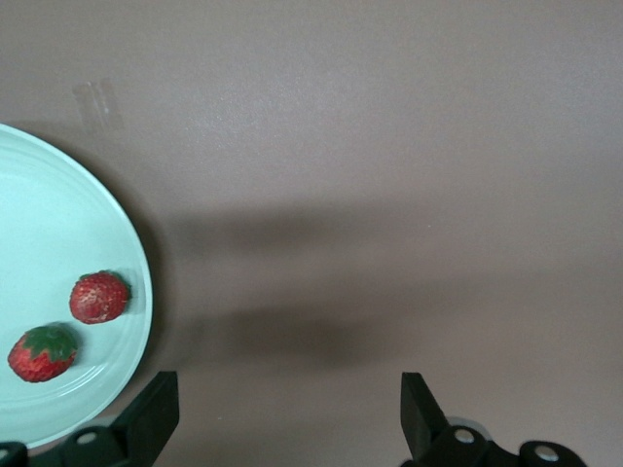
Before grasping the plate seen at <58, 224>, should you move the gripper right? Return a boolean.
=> false
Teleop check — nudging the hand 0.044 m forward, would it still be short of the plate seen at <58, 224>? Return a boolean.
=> true
